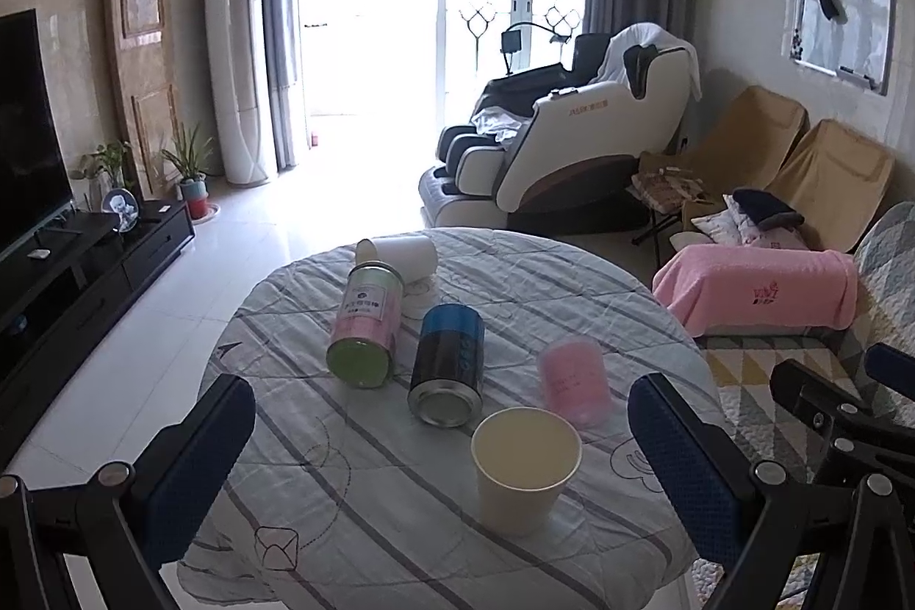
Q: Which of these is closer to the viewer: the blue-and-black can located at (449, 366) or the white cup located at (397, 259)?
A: The blue-and-black can
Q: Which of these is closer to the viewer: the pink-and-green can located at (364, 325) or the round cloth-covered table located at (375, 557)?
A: The round cloth-covered table
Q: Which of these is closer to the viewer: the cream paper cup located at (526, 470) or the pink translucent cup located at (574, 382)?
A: The cream paper cup
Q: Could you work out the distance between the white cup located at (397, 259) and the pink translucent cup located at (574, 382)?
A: About 26.2 cm
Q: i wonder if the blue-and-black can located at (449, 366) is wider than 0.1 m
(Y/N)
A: N
